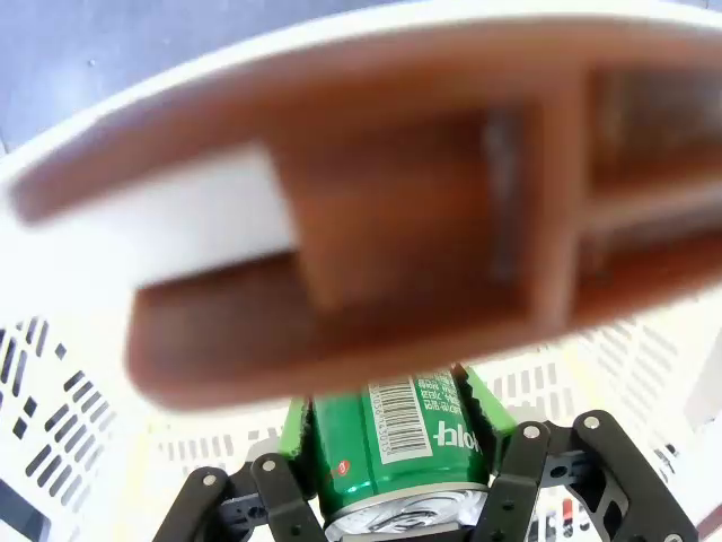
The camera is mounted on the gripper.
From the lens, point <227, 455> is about 0.287 m away.
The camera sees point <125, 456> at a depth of 0.273 m.
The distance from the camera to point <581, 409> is 0.252 m.
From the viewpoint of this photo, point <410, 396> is 0.108 m away.
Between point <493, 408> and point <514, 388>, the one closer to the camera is point <493, 408>.
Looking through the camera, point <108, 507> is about 0.230 m away.
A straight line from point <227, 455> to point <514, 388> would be 0.225 m long.
